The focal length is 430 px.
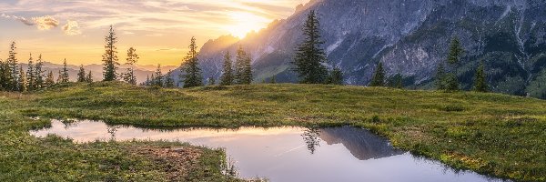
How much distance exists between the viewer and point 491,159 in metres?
22.5

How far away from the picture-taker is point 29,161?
20344mm

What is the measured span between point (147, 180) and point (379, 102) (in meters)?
35.0

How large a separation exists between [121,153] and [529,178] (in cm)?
1985

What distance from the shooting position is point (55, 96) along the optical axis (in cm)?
5312

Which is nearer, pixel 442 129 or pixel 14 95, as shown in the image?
pixel 442 129

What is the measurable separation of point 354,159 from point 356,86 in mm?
38787

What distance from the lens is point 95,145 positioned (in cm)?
2480

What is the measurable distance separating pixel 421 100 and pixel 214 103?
23704 millimetres

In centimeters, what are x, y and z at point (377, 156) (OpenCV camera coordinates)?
(604, 377, 2495)

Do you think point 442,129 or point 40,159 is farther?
point 442,129

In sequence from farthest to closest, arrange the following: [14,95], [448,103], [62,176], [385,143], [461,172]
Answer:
[14,95] > [448,103] > [385,143] > [461,172] > [62,176]

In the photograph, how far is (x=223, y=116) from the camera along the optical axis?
122 ft

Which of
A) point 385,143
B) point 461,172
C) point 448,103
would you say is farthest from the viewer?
point 448,103

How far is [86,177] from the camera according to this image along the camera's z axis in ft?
59.3

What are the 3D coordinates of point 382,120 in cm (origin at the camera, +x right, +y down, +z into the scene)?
(915, 247, 3591)

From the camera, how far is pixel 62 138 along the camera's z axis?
2634 cm

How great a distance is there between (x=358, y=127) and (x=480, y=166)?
41.5 ft

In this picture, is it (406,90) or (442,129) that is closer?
(442,129)

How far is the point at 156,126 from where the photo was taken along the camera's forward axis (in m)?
33.5

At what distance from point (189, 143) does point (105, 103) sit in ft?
69.8

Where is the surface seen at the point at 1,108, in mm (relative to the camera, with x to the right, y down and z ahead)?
(-26304, 1718, 41656)

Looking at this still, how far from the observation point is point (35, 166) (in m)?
19.5
